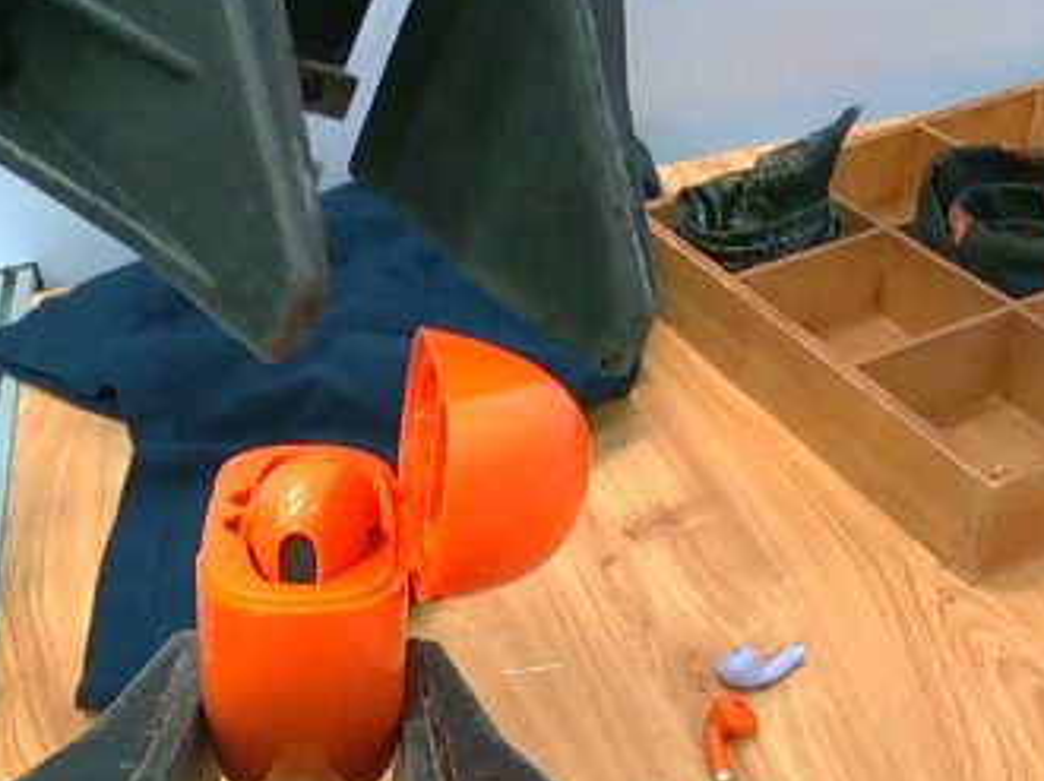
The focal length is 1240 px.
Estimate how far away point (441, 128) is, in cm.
21.2
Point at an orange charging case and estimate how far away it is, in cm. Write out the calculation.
Position in the image: (305, 659)
Edge pixels: (213, 736), (508, 353)
Apparent span = √((508 - 213)² + (736 - 353)²) = 483 px
True span ≈ 4.6 cm
Depth = focal length × true span / apparent span = 1240 × 4.6 / 483 = 11.8 cm
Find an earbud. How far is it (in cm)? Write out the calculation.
Position in the image: (314, 516)
Edge pixels: (248, 518), (381, 518)
Apparent span = 381 - 248 = 133 px
True span ≈ 1.2 cm
Depth = focal length × true span / apparent span = 1240 × 1.2 / 133 = 11.2 cm
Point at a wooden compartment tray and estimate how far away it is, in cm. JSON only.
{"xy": [1001, 422], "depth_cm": 52.7}
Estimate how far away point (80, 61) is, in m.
0.168
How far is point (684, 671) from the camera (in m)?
0.450
